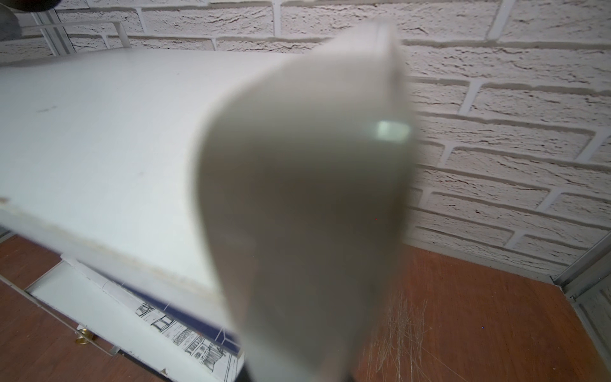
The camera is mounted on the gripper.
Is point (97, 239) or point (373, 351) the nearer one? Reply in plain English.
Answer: Pretty sure it's point (97, 239).
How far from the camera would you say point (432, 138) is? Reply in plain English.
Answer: About 38.2 cm.
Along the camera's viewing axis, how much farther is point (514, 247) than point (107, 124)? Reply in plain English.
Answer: By about 33.8 cm.
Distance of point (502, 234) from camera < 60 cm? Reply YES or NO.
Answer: YES
